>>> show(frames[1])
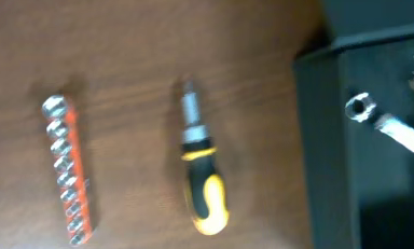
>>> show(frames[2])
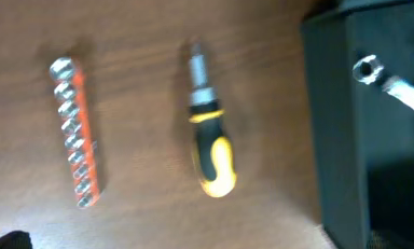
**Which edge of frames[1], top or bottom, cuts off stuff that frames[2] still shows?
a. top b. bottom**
b

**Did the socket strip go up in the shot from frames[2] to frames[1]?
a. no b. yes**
a

